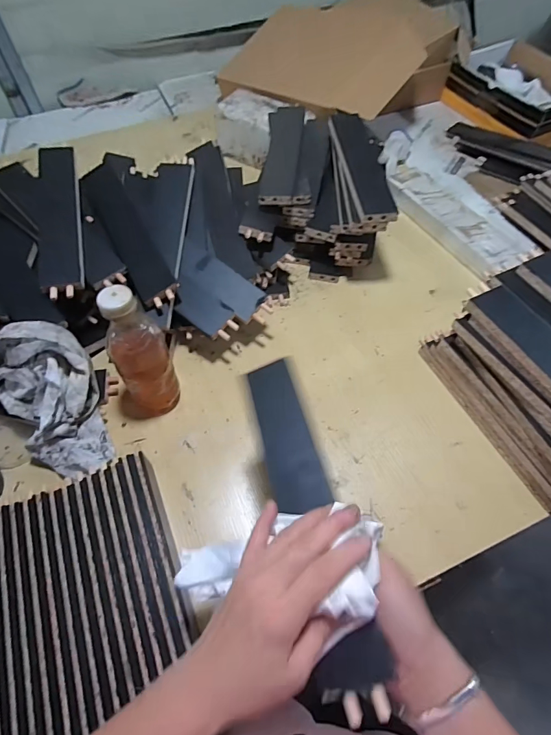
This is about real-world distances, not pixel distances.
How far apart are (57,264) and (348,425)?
0.476 meters

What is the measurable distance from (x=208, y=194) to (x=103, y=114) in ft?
2.266

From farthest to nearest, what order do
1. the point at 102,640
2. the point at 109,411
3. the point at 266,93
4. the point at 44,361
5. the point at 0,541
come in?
the point at 266,93
the point at 109,411
the point at 44,361
the point at 0,541
the point at 102,640

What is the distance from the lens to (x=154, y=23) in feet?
3.703

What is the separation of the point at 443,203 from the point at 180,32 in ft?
2.963

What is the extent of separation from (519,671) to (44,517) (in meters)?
1.438

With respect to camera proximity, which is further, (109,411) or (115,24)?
(115,24)

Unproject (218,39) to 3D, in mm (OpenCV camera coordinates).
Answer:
(-160, -915, 1198)

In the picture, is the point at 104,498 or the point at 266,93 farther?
the point at 266,93

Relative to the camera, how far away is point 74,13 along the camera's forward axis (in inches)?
41.40

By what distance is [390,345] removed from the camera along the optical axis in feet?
2.189

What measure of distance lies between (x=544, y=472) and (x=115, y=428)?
0.582 meters

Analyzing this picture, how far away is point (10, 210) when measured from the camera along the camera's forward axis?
2.157 ft

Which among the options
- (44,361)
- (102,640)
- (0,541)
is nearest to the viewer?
(102,640)

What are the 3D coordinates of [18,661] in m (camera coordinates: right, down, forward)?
(-0.256, 0.295, 0.373)

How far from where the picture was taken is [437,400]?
1.987 ft

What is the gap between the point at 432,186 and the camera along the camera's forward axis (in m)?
0.844

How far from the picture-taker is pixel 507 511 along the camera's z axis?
19.99 inches

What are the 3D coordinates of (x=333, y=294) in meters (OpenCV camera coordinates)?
(0.105, -0.127, 0.730)

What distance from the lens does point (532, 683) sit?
3.725 ft

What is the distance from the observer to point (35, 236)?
2.067ft

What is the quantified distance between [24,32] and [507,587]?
6.766 feet

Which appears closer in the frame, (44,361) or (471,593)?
(44,361)
